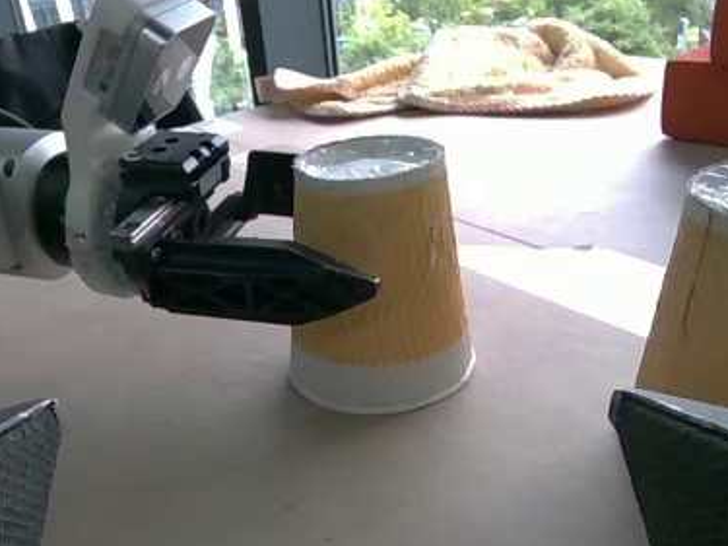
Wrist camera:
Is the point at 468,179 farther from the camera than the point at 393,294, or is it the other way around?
point at 468,179

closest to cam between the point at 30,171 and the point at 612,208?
point at 30,171

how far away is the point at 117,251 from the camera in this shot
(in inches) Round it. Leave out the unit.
10

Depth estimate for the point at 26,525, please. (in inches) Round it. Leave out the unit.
3

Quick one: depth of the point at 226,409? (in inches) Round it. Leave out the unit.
11

